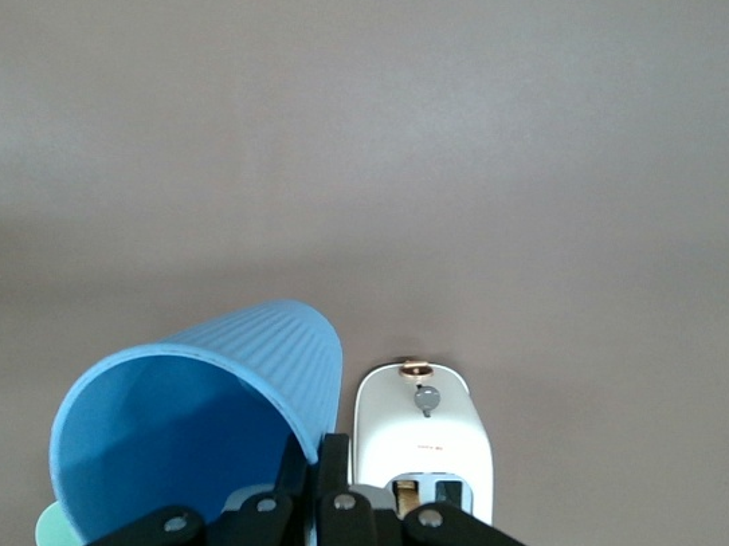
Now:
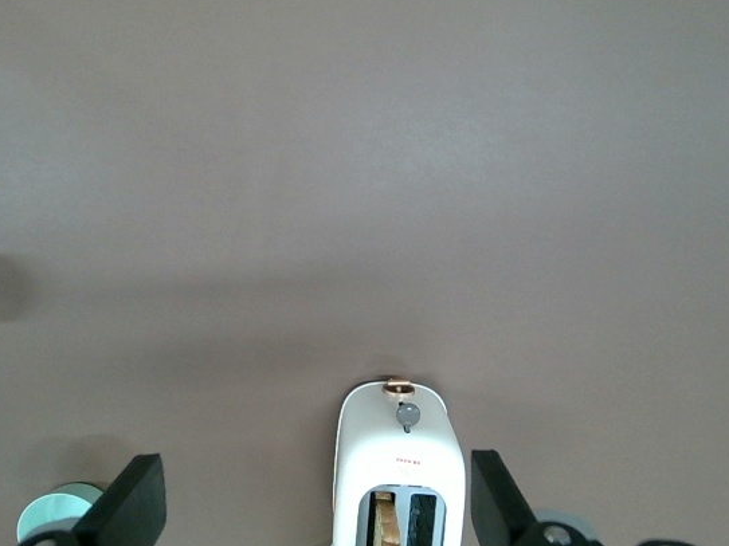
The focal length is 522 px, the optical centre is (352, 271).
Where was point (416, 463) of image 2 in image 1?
[439, 449]
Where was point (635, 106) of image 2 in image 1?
[654, 51]
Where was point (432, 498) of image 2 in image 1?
[458, 484]
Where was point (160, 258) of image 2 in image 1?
[157, 249]
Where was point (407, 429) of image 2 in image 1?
[427, 414]
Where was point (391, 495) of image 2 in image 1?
[414, 483]
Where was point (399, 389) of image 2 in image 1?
[416, 371]
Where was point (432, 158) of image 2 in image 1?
[437, 124]
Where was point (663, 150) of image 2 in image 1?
[687, 98]
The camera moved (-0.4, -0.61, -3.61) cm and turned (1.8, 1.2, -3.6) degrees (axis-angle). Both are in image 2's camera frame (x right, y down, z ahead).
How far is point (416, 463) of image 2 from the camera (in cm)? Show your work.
In image 1: (439, 449)
Lens distortion: small
Without the rotation = (439, 449) rotated by (-1.8, -1.2, 3.6) degrees = (417, 472)
Parallax in y = 472 - 463 = 9 px, too small to triangulate
Depth ~ 52.1 cm
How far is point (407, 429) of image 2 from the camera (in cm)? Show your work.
In image 1: (427, 414)
Lens distortion: small
Without the rotation = (427, 414) rotated by (-1.8, -1.2, 3.6) degrees = (407, 436)
Parallax in y = 436 - 429 = 7 px, too small to triangulate
Depth ~ 53.7 cm
